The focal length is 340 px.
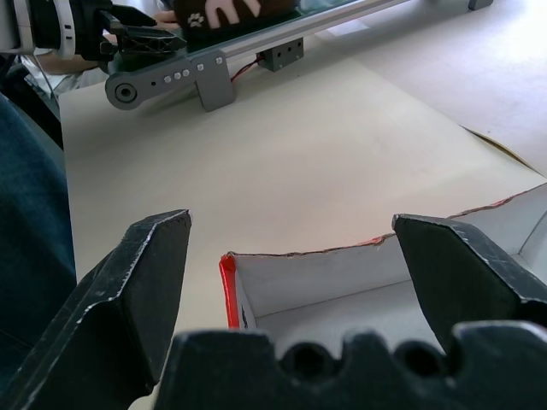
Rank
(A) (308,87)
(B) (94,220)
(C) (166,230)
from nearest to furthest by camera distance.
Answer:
(C) (166,230) < (B) (94,220) < (A) (308,87)

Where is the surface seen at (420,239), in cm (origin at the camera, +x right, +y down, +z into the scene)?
(4.0, 0.9, 9.0)

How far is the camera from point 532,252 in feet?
0.686

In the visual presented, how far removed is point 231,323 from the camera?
0.140m

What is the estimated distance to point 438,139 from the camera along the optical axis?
0.323 metres

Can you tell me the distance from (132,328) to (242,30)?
15.82 inches

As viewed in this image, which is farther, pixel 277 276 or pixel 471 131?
pixel 471 131

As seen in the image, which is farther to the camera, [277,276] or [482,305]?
[277,276]

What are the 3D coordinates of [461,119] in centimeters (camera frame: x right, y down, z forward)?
(19.2, -8.6, 33.9)

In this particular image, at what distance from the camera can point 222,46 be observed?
0.372m

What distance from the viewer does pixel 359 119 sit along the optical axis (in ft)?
1.183

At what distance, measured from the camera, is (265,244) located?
10.10 inches

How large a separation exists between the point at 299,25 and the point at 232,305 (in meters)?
0.364

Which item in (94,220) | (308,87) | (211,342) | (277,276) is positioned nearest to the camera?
(211,342)

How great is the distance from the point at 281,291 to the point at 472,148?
0.763 ft

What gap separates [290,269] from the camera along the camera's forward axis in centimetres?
18.4

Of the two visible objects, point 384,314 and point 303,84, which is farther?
point 303,84

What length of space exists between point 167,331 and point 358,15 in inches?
18.36

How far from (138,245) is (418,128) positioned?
0.331 metres

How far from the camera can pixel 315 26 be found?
0.411 meters

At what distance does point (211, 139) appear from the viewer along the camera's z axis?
363 mm

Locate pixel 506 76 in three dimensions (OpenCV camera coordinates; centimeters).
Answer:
(26.7, -14.5, 38.2)
